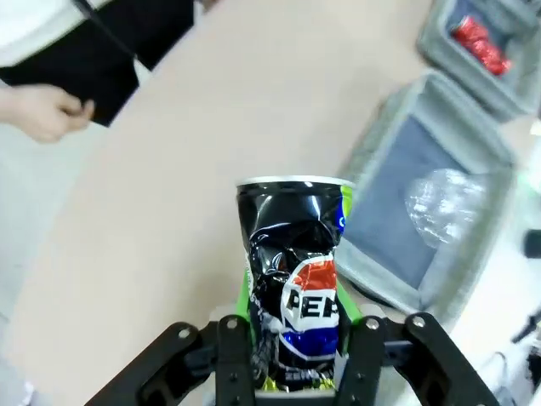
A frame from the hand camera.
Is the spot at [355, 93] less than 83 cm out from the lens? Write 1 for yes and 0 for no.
1

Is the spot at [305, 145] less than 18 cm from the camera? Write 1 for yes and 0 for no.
0

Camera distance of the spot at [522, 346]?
57.9 cm

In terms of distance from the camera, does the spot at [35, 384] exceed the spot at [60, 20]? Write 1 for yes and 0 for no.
1

